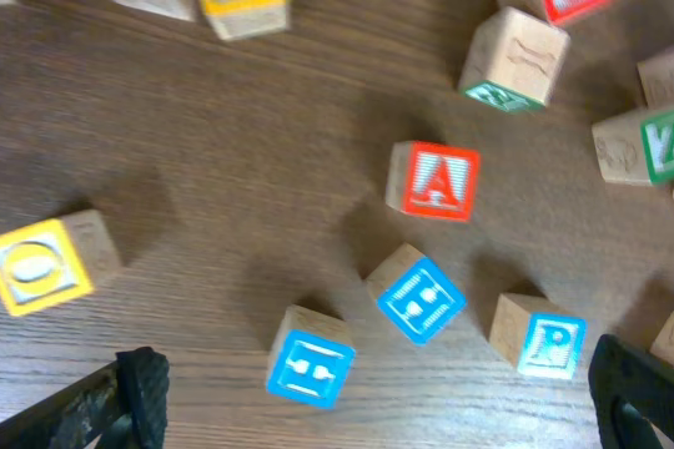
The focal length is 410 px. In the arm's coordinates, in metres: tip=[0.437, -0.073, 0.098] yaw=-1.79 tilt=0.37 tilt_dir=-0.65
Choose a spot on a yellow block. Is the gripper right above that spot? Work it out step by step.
Yellow block: at (43, 260)
Going straight down, the gripper lands at: (329, 268)
Offset right in the picture ≈ -0.109 m
Offset up in the picture ≈ 0.014 m
Picture right, in the arm's axes = (cos(yaw), sin(yaw)) = (cos(-1.79), sin(-1.79)) = (-0.217, -0.976)
Picture up, in the arm's axes = (-sin(yaw), cos(yaw)) = (0.976, -0.217)
Move = offset right × picture right + offset up × picture up = -0.109 × (-0.217, -0.976) + 0.014 × (0.976, -0.217) = (0.037, 0.103) m
Target = tip + move = (0.437, -0.073) + (0.037, 0.103) = (0.474, 0.030) m
Length of the move = √(0.037² + 0.103²) = 0.109 m
Lined up (within 0.02 m)? 0.109 ≥ 0.02, so no
